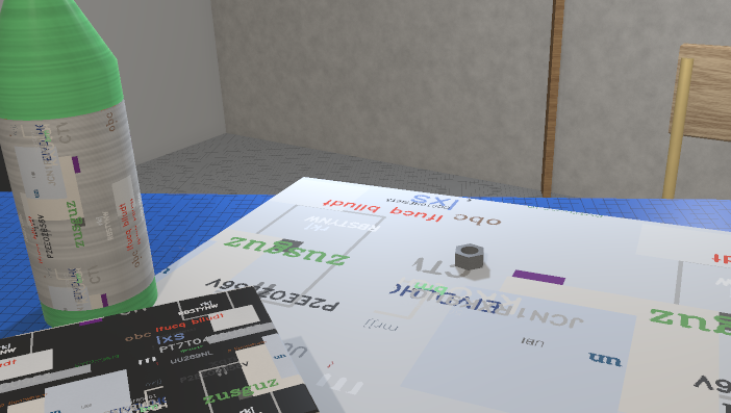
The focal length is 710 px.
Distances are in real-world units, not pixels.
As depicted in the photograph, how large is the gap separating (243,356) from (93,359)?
0.06 meters

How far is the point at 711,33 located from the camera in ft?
8.27

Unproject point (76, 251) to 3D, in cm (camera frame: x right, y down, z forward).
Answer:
(-16.6, 2.6, 41.1)

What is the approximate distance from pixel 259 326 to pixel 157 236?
27.7 centimetres

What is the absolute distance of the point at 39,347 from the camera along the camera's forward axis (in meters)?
0.30

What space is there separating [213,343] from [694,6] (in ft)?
8.74

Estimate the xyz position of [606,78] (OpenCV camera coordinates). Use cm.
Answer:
(94.9, -50.4, 278.5)

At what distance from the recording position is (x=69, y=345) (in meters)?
0.30

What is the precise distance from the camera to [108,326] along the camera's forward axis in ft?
1.03

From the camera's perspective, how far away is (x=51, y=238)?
1.338 feet

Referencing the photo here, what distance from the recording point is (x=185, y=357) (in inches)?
11.39

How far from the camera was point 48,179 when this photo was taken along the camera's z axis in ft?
1.29

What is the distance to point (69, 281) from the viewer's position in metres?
0.42

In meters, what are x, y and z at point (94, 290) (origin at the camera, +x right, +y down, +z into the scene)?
(-0.160, 0.050, 0.423)

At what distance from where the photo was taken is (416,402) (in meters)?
0.36
